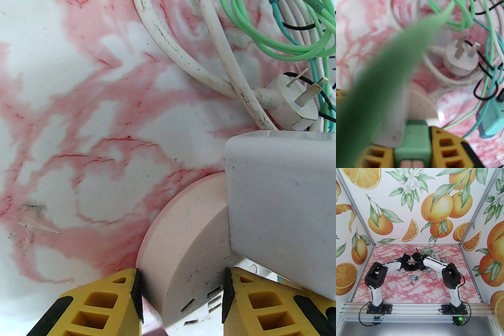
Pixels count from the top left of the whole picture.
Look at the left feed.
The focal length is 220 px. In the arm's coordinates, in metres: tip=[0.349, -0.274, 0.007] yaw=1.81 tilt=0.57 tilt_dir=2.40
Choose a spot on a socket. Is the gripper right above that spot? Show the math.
Socket: pixel (187, 236)
Spot straight below the gripper: (168, 271)
Gap right in the image ≈ 0.002 m
Gap up in the image ≈ 0.023 m
Image right, in the arm's axes = (cos(yaw), sin(yaw)) = (cos(1.81), sin(1.81)) = (-0.237, 0.972)
Image up, in the arm's axes = (-sin(yaw), cos(yaw)) = (-0.972, -0.237)
Move = gap right · image right + gap up · image up = 0.002 · (-0.237, 0.972) + 0.023 · (-0.972, -0.237) = (-0.023, -0.004) m
Goal = tip + move = (0.349, -0.274) + (-0.023, -0.004) = (0.326, -0.278) m
Length of the move = √((-0.023)² + (-0.004)²) = 0.023 m
Lined up (within 0.02 m)? 0.023 ≥ 0.02, so no
